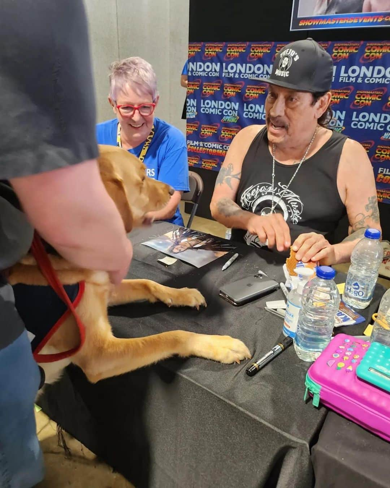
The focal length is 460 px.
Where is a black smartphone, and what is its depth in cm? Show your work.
Location: (247, 289)
Endpoints: (220, 296), (278, 283)
Span in the image = √((278 − 220)² + (296 − 283)²) = 59 px
Actual span ≈ 14.6 cm
Depth = focal length × actual span ÷ span in the image = 460 × 14.6 ÷ 59 = 113.8 cm
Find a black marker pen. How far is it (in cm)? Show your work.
Location: (268, 356)
Endpoints: (246, 373), (291, 338)
Span in the image = √((291 − 246)² + (373 − 338)²) = 57 px
Actual span ≈ 11.3 cm
Depth = focal length × actual span ÷ span in the image = 460 × 11.3 ÷ 57 = 91.2 cm
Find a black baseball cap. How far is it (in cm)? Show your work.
Location: (303, 68)
Endpoints: (256, 78), (332, 65)
Span in the image = √((332 − 256)² + (78 − 65)²) = 77 px
Actual span ≈ 24.1 cm
Depth = focal length × actual span ÷ span in the image = 460 × 24.1 ÷ 77 = 144.0 cm
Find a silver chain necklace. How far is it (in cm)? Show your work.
Location: (292, 178)
Endpoints: (269, 213), (316, 127)
Span in the image = √((316 − 269)² + (213 − 127)²) = 98 px
Actual span ≈ 34.2 cm
Depth = focal length × actual span ÷ span in the image = 460 × 34.2 ÷ 98 = 160.5 cm
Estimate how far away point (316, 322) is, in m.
0.932
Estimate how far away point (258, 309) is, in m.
1.064
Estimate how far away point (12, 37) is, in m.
0.550
